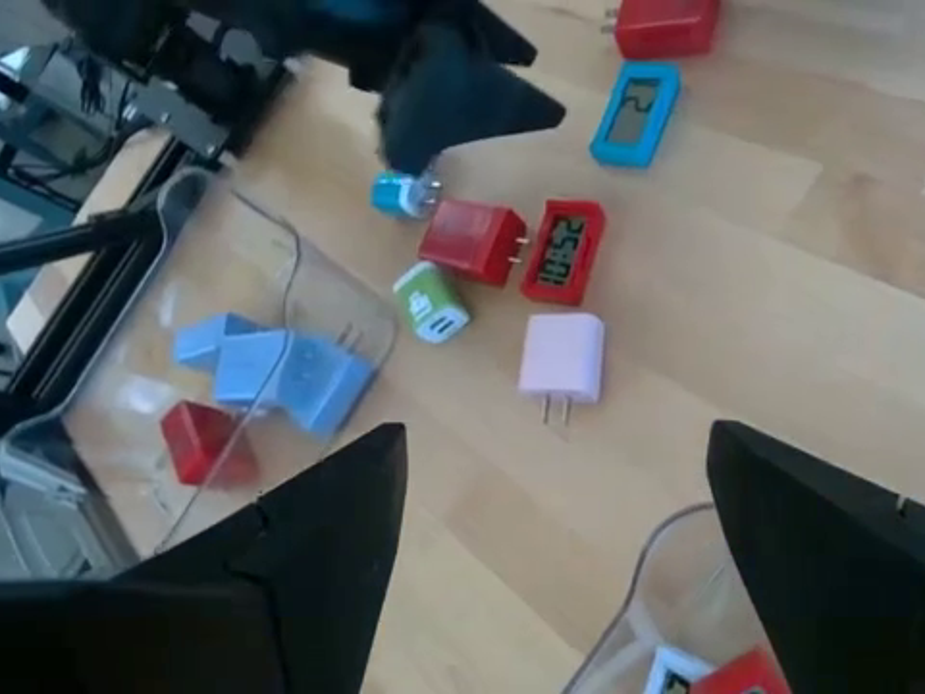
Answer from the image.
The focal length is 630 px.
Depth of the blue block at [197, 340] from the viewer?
The depth is 17.7 inches.
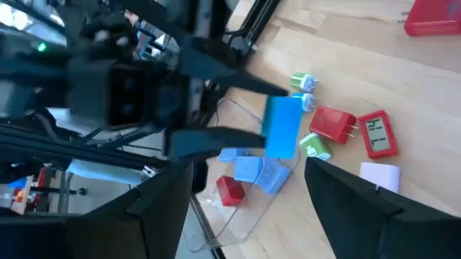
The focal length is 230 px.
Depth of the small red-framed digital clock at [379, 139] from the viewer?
The depth is 12.5 inches.
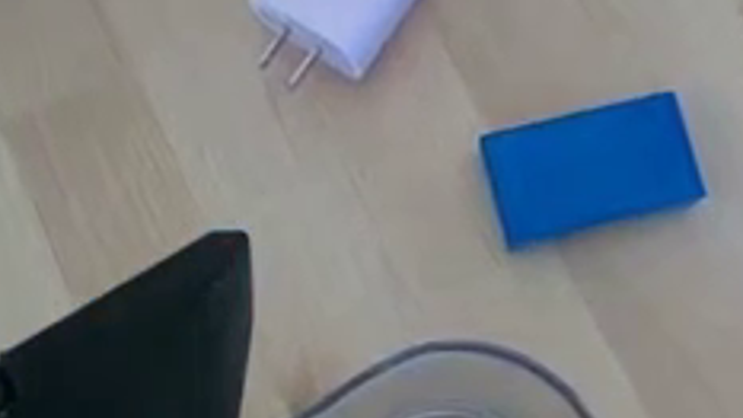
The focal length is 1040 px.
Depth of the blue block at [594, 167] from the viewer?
The depth is 12.4 inches.
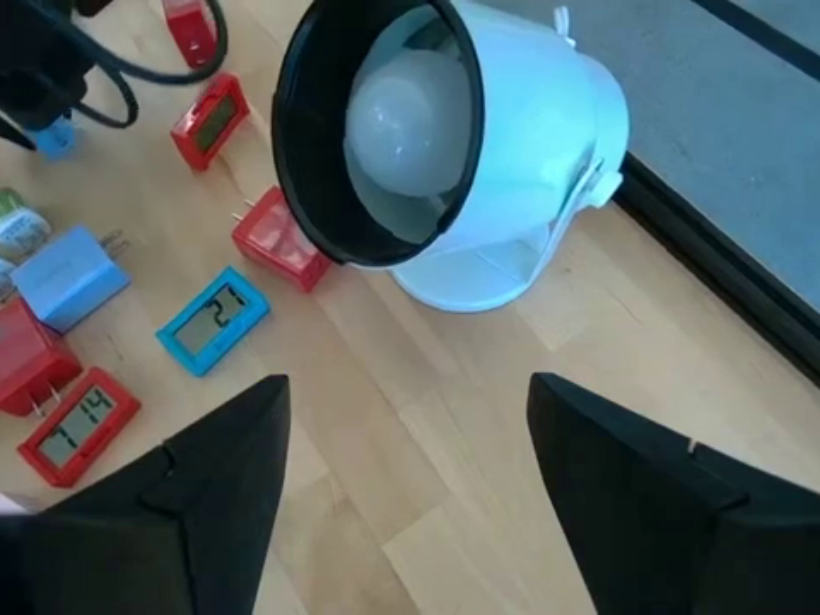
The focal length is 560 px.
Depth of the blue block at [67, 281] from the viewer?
The depth is 13.6 inches.
